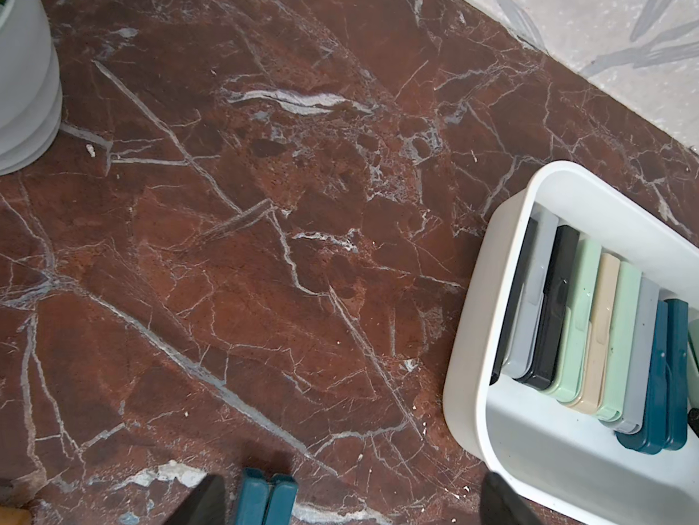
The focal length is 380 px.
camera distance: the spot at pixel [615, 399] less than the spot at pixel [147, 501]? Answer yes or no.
No.
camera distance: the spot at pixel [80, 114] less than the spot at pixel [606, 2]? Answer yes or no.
Yes.
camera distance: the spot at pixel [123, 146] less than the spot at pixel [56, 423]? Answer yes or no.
No.
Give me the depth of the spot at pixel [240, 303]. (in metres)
The camera's distance to the spot at pixel [240, 303] comes out to 0.282 meters.
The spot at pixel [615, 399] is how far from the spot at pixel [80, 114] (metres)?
A straight line from the spot at pixel [80, 114] to the spot at pixel [615, 399] would be 0.485 meters long.
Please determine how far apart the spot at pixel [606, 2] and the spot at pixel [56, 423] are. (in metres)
In the real scene, the spot at pixel [606, 2] and the spot at pixel [56, 423] are separated by 0.597 meters, point to point.
